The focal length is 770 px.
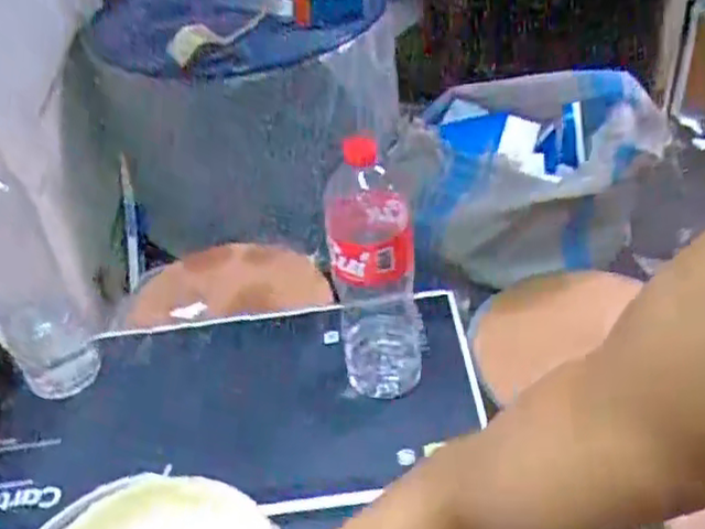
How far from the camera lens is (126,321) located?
5.371ft

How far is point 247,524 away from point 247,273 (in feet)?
3.328

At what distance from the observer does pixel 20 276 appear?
0.915 metres

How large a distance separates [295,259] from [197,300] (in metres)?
0.229

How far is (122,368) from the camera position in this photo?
102.6 centimetres

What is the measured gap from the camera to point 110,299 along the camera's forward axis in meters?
1.609

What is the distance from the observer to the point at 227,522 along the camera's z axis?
59.2 centimetres

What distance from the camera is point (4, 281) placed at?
91.9 centimetres

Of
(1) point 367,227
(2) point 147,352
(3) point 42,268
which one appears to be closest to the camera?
(1) point 367,227

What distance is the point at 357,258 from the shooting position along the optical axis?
0.777 m

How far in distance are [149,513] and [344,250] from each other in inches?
11.94

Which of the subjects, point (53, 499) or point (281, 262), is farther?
point (281, 262)

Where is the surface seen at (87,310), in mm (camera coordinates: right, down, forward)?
(-552, 95, 1611)

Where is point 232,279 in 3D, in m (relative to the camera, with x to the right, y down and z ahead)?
(-0.247, 0.031, 1.590)

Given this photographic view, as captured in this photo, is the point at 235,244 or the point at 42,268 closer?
the point at 42,268

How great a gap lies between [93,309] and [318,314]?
77.1 centimetres

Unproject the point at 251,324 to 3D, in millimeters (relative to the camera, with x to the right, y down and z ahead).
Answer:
(-135, 81, 1032)

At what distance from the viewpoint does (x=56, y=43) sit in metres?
1.238

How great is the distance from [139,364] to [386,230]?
40.7 centimetres

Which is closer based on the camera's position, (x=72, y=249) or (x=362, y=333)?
(x=362, y=333)

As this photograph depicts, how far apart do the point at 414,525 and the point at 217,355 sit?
0.700m

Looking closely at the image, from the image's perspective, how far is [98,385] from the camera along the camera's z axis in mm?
1020

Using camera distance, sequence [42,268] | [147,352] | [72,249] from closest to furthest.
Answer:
[42,268] < [147,352] < [72,249]
